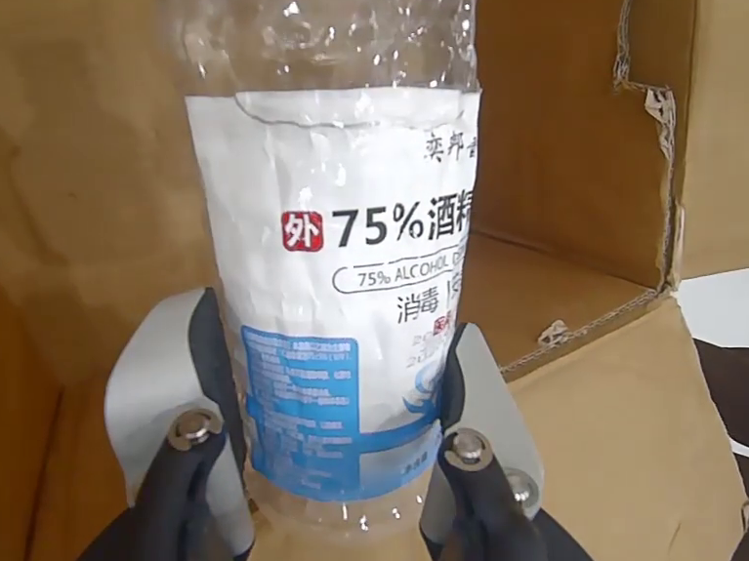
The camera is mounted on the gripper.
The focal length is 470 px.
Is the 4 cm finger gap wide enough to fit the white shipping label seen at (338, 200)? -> no
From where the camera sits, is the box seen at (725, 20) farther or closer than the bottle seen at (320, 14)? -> farther
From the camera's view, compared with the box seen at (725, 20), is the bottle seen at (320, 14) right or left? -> left
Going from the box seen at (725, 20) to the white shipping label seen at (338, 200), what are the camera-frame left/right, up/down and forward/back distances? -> left 14.8 cm, then down 9.5 cm, then back 8.1 cm
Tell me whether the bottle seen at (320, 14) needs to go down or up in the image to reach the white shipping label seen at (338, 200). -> down
